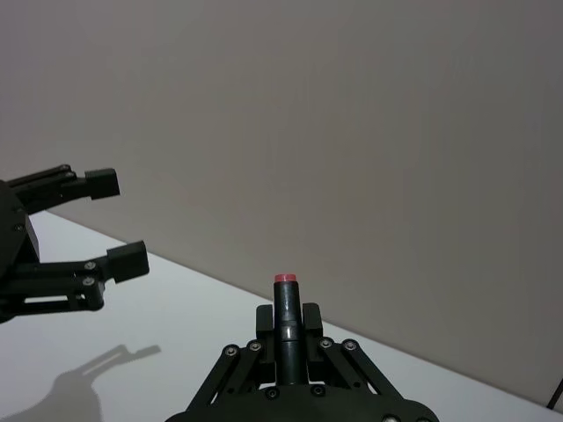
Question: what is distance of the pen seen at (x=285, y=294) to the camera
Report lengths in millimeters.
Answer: 166 mm

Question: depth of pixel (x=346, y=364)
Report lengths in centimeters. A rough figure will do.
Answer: 13 cm

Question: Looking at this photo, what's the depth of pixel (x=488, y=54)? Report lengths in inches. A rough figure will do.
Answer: 10 in

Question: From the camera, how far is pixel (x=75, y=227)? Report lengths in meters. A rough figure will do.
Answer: 0.53 m

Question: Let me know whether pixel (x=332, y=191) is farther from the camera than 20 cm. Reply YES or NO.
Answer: YES

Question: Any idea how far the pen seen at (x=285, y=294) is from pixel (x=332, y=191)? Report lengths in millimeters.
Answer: 192 mm

